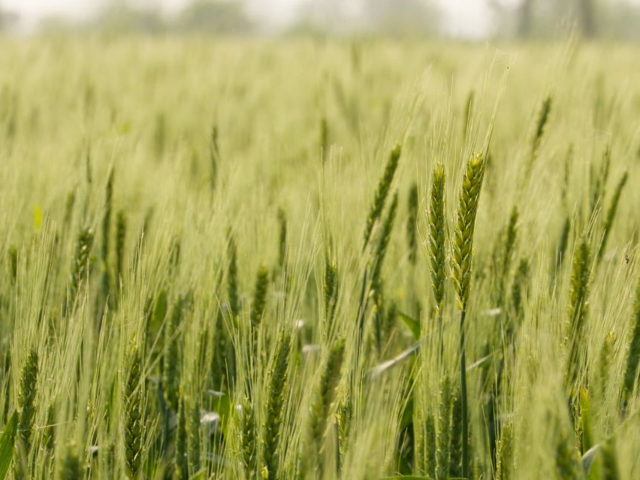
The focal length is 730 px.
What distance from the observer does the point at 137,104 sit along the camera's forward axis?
2786mm

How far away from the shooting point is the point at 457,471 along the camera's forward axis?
789 mm

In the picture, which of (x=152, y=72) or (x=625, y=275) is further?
(x=152, y=72)

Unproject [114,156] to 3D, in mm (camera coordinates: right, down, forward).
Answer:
(-318, -129, 1148)

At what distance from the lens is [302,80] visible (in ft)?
11.2

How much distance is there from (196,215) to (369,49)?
3.58 m

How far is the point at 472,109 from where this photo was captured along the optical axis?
28.8 inches

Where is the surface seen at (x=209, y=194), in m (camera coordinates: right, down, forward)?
(-0.21, -0.09, 1.42)

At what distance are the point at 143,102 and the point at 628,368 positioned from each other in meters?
2.45

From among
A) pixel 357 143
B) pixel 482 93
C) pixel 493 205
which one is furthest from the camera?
pixel 357 143

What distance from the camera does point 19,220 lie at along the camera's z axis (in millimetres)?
1323

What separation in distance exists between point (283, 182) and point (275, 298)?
0.63m

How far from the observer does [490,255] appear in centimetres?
105

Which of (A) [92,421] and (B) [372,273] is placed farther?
(B) [372,273]

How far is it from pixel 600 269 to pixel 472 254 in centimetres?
24

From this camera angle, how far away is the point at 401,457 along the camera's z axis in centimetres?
93

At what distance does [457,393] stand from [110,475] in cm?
36

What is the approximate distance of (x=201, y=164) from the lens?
6.48ft

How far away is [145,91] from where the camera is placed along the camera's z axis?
3.13m

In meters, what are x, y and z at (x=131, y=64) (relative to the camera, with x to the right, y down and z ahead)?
(-1.06, -0.99, 4.17)

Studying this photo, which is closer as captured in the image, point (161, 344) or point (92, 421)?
point (92, 421)

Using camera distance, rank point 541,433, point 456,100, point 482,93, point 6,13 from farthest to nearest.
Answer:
1. point 6,13
2. point 456,100
3. point 482,93
4. point 541,433

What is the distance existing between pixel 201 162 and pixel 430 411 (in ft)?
4.40
